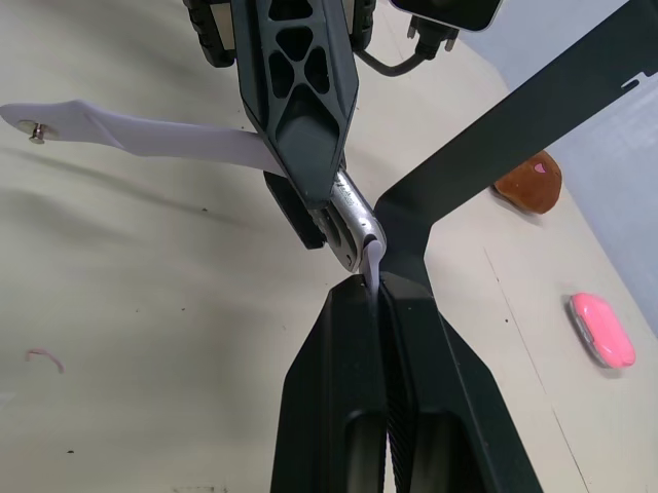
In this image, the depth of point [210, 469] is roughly 130 mm.
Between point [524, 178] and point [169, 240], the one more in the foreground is point [169, 240].
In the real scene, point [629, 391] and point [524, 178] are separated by 231 mm, point to point.
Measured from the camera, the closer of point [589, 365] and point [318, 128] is point [318, 128].
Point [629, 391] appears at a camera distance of 376 mm.
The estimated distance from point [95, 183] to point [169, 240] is 36 mm.
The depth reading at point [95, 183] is 159 mm.
